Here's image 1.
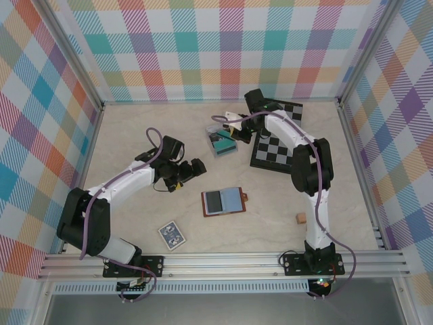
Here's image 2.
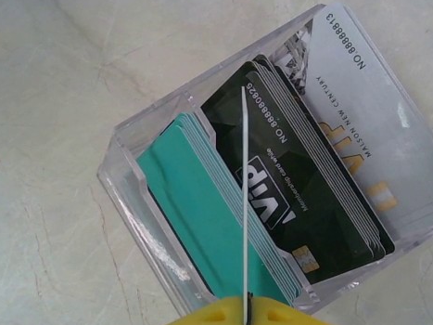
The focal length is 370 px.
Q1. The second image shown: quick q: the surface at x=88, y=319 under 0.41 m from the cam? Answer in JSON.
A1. {"result": true}

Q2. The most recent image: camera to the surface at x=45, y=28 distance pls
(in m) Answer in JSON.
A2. {"result_m": 0.205}

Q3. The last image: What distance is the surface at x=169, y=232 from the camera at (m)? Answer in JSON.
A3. {"result_m": 0.158}

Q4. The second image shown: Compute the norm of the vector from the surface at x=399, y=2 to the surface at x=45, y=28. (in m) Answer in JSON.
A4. {"result_m": 0.212}

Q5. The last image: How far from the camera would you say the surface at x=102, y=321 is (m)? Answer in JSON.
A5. {"result_m": 0.174}

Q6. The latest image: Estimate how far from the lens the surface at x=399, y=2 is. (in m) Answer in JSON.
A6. {"result_m": 0.229}

